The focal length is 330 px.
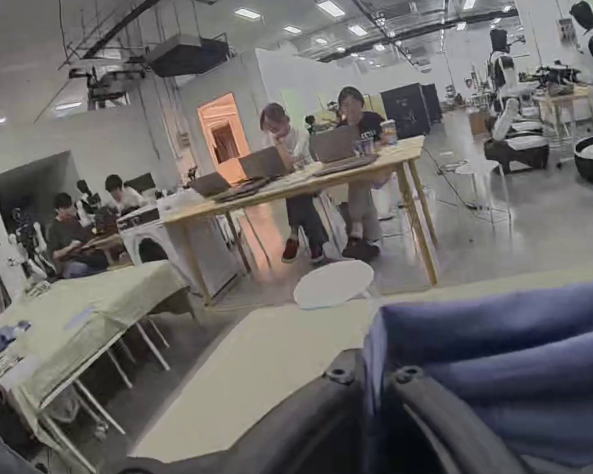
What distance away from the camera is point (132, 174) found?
6694mm

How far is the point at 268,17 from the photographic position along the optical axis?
7.537 metres

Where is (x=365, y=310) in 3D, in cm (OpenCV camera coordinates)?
(19.0, 21.2, 90.9)

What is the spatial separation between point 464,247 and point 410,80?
647.1 cm

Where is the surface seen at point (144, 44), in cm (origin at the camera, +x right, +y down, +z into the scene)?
(-358.6, -407.4, 612.9)

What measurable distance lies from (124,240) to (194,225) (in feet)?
2.179

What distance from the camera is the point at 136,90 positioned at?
6845 mm

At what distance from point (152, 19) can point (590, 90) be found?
26.841 ft

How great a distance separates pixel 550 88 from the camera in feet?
7.981

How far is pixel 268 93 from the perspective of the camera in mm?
6493

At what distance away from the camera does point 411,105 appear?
7.022 meters

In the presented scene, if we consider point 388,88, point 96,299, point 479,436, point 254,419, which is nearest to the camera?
point 479,436

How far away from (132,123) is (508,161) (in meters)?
7.388

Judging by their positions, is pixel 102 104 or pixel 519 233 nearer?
pixel 519 233

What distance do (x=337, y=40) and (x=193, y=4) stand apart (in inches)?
149.37

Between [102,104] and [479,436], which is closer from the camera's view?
[479,436]

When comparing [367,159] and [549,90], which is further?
[549,90]

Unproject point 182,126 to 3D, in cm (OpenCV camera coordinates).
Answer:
(-280.7, -254.1, 740.0)

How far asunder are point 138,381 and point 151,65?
5.968 metres

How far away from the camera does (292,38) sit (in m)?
7.839

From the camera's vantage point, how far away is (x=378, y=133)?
6.911 ft

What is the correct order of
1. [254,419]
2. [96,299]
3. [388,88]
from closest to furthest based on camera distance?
[254,419]
[96,299]
[388,88]

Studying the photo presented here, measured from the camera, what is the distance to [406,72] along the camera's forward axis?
691.6 cm
